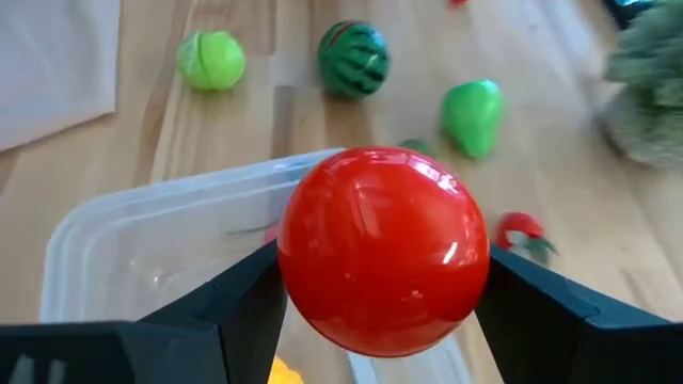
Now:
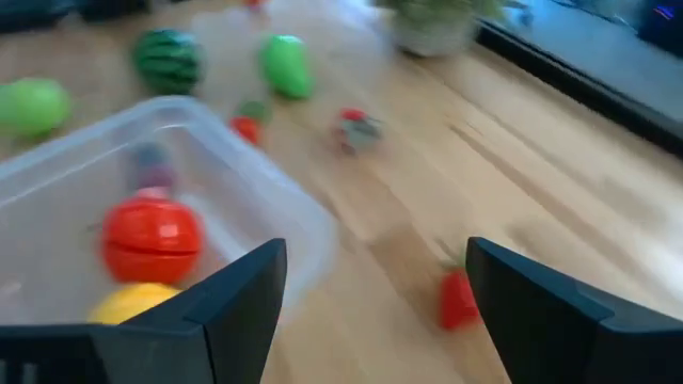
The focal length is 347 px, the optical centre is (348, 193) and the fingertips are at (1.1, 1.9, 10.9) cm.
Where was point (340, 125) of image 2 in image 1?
[508, 237]
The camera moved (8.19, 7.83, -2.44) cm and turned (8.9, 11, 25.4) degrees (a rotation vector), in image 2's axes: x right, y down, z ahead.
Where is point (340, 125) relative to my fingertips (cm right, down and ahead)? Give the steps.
In image 1: (508, 237)
Lens distortion: small
Corrected for the turn = (508, 237) rotated by (-8.9, -11, -25.4) degrees = (451, 231)
Disparity in x = 451 - 340 = 111 px
Pixels from centre = 451 - 348 = 103 px
Depth = (focal length * move right - pixels from centre * move ahead) / disparity = (347 * 8.19 - 103 * (-2.44)) / 111 = (2841.93 - (-251.32)) / 111 = 3093.25 / 111 = 27.9 cm
Right of the camera = (x - centre x) * depth / focal length = (340 - 348) * 27.9 / 347 = -0.6 cm
Down from the camera = (y - centre y) * depth / focal length = (125 - 193) * 27.9 / 347 = -5.5 cm
From the fingertips = (right, down, depth) - fingertips = (-0.6, -5.5, 27.9) - (1.1, 1.9, 10.9) = (-1.7, -7.4, 17.0) cm
Is that point where the fingertips would close? no
